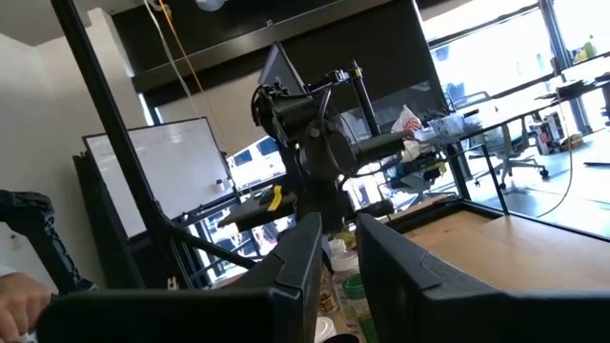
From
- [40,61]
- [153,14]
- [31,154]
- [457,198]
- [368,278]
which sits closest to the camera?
[368,278]

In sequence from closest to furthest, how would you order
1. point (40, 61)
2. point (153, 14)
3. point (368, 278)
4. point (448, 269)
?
point (448, 269) < point (368, 278) < point (40, 61) < point (153, 14)

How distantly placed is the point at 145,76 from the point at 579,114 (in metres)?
4.80

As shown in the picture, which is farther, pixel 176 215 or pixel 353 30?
pixel 353 30

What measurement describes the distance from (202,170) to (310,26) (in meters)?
1.89

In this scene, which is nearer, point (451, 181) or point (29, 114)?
point (29, 114)

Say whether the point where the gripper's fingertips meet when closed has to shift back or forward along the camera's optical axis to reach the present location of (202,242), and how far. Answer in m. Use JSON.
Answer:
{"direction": "forward", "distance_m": 0.643}

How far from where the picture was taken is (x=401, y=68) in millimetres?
3371

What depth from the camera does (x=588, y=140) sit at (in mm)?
3477

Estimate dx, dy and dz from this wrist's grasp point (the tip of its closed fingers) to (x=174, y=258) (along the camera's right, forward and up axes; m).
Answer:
(-0.338, 0.635, -0.191)

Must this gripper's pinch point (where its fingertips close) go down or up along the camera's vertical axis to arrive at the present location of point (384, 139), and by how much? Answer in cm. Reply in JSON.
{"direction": "up", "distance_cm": 14.9}

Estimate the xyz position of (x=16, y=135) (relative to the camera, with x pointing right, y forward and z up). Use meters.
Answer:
(-2.207, 2.300, 0.275)

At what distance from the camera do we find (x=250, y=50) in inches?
129.45

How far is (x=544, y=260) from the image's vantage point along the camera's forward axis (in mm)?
373

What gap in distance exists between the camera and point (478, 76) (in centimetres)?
344.7

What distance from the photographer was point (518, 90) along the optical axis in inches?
135.57

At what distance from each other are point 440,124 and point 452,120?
0.434 feet

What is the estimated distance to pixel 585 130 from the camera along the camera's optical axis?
3.44 metres

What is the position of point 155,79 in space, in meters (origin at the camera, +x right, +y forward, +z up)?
(-1.645, 3.269, 0.989)

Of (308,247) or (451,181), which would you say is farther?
(451,181)

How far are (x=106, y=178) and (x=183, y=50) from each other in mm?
1586

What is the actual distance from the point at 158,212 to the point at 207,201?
2.44 meters

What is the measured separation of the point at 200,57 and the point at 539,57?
3.74m

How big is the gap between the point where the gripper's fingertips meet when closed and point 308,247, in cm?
3.4

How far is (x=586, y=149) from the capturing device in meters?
3.32

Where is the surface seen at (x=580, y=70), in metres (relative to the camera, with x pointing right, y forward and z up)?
(2.887, 3.265, 1.092)

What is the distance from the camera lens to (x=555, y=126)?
11.177ft
